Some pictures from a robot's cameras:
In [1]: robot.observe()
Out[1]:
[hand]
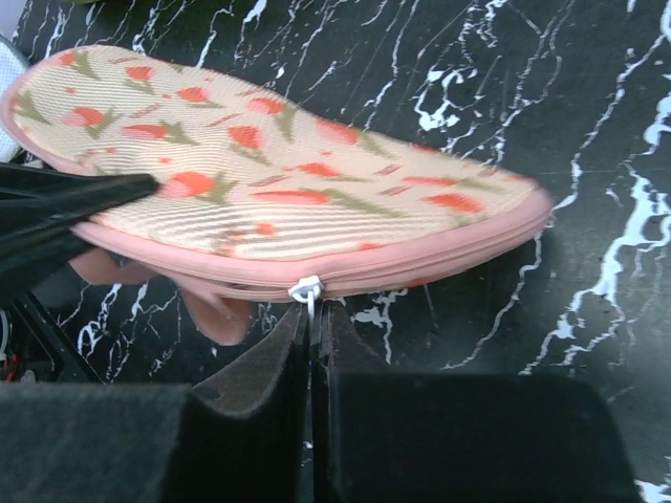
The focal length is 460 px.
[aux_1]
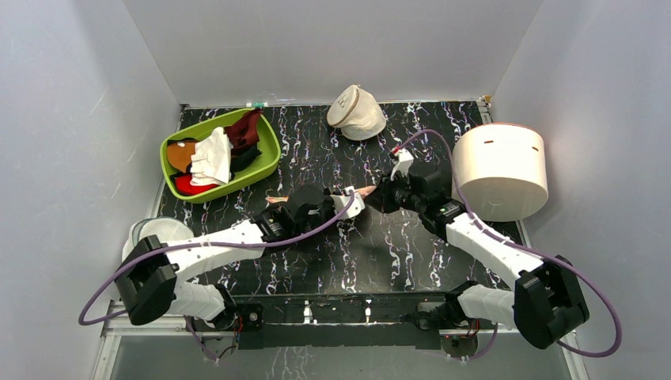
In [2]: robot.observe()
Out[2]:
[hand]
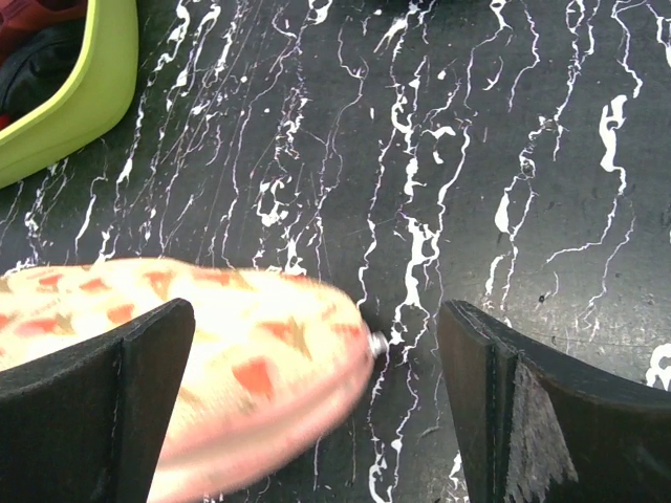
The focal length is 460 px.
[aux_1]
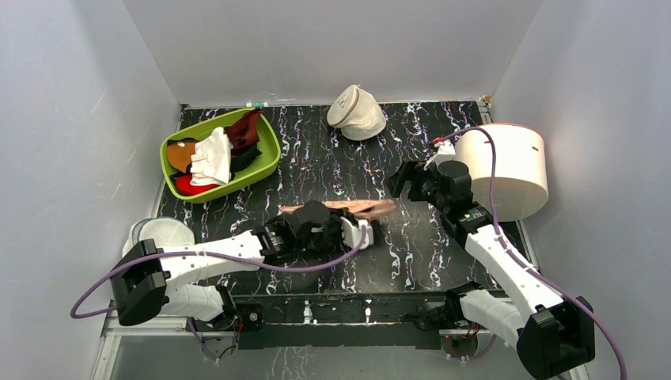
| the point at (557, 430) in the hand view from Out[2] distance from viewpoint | 0.073 metres. |
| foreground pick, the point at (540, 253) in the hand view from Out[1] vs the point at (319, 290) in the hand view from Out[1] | The point at (319, 290) in the hand view from Out[1]. |
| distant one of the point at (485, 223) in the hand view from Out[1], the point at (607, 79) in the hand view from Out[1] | The point at (607, 79) in the hand view from Out[1]. |
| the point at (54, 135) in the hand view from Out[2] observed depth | 0.453 metres. |
